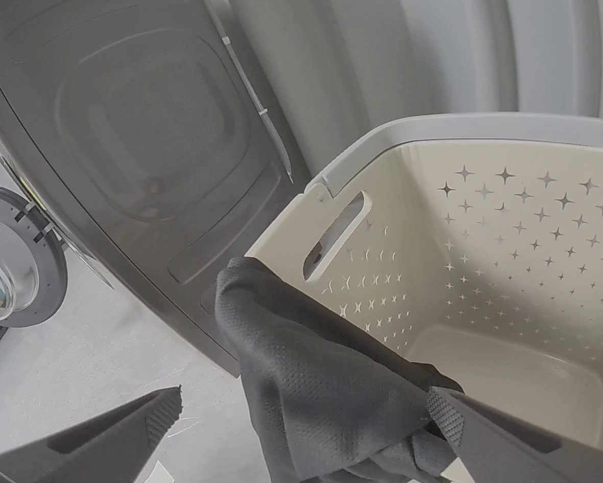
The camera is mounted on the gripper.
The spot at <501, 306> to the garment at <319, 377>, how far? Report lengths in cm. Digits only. 34.6
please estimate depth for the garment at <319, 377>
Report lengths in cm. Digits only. 9.8
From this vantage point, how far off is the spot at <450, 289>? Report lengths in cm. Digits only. 35.7
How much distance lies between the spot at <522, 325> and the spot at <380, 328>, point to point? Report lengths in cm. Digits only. 21.6
